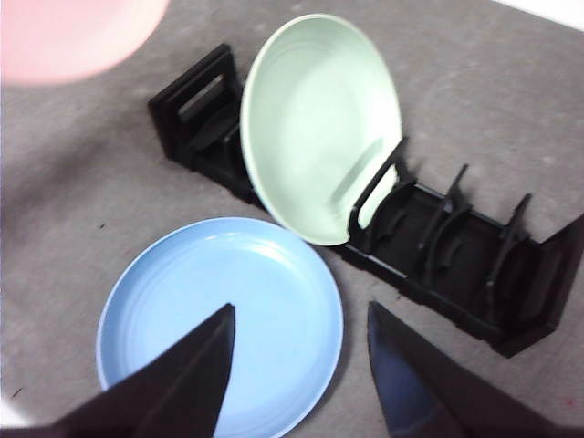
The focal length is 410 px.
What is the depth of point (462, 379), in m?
0.078
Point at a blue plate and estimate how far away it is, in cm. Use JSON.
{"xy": [248, 264], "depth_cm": 39.3}
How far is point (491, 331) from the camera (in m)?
0.349
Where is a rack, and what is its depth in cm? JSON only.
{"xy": [495, 303], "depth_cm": 35.7}
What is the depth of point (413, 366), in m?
0.083
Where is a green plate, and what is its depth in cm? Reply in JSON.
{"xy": [321, 122], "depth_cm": 39.8}
